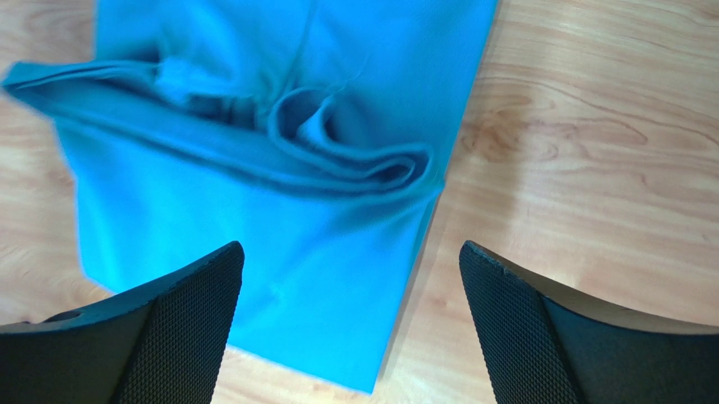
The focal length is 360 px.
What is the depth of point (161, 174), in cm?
23.0
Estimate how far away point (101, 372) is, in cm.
6.5
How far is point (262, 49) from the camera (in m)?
0.189
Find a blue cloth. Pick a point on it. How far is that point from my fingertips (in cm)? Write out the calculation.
Where the fingertips would meet: at (353, 242), depth ≈ 14.9 cm
Blue cloth: at (255, 116), depth ≈ 19.6 cm
Ahead = object depth − fingertip depth = 19.6 − 14.9 = 4.7 cm
Right of the fingertips ≈ -5.3 cm
Down from the fingertips ≈ -6.3 cm
Distance = √(ahead² + right² + down²) = √(4.7² + (-5.3)² + (-6.3)²) = 9.5 cm
